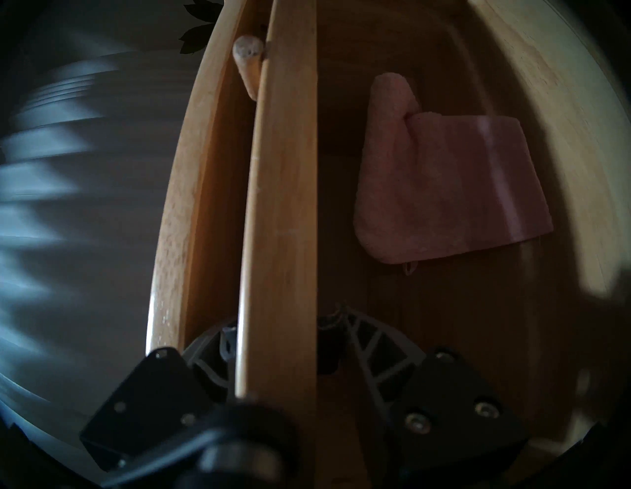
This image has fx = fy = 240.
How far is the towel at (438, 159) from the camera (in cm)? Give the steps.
Actual span ~ 14.4 cm
Edges: (358, 175), (526, 143)
Span in the image = sqrt((526 - 358)**2 + (175 - 143)**2) = 171 px
Depth = focal length * actual span / span in the image = 240 * 14.4 / 171 = 20.2 cm
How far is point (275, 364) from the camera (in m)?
0.06
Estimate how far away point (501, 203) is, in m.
0.15
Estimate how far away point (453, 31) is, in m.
0.20
